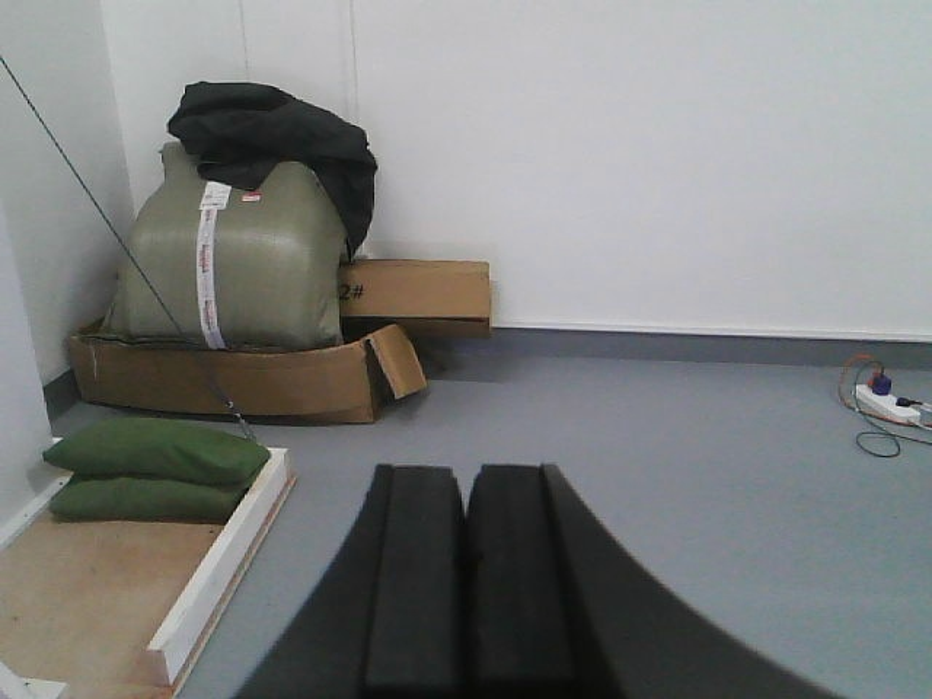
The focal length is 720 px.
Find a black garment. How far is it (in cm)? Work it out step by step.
Pixel: (243, 127)
Edges: (182, 100), (373, 200)
Span in the image = sqrt((373 - 182)^2 + (200 - 100)^2) = 216 px
Actual span ≈ 60.5 cm
Distance from the camera = focal length * actual span / span in the image = 720 * 60.5 / 216 = 201.7 cm
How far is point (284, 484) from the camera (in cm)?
172.3
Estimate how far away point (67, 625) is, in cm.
130.5
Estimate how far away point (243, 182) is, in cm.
203.7
